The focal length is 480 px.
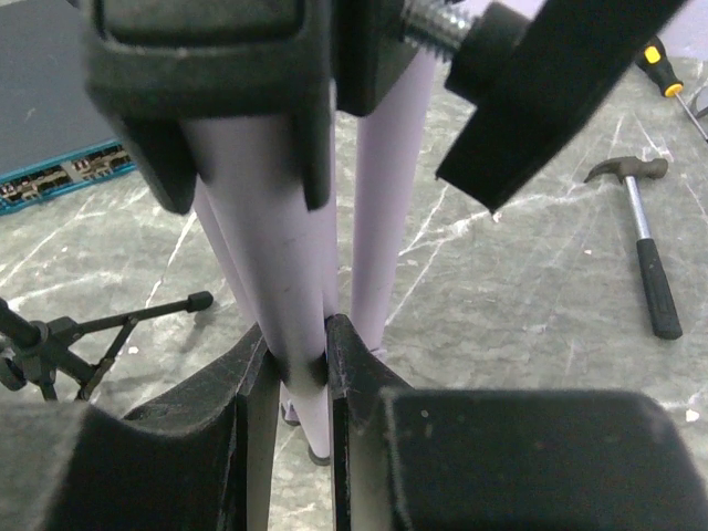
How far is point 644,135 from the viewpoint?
0.462m

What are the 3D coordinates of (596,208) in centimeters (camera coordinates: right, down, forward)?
(20.6, -4.9, 42.0)

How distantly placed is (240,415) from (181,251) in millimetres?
364

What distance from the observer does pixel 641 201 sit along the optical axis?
16.30 inches

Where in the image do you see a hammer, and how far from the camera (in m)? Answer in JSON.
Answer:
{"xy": [644, 243], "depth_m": 0.389}

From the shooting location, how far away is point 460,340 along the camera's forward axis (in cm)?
36.2

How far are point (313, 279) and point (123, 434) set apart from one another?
0.058 metres

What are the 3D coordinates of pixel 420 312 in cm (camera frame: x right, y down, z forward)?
(5.1, 3.6, 37.4)

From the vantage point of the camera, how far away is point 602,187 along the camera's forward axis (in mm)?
432

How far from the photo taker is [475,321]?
0.370m

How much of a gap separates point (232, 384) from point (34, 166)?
0.429 m

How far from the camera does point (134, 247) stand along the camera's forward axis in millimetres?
412

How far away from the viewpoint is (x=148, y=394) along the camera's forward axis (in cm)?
34.4

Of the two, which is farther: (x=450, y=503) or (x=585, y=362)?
(x=585, y=362)

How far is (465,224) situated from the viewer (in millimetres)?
416

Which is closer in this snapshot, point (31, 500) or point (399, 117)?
point (31, 500)

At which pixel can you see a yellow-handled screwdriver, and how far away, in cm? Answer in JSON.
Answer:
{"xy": [672, 83], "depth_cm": 47.7}

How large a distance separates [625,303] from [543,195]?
0.113m

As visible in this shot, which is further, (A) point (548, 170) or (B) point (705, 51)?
(B) point (705, 51)
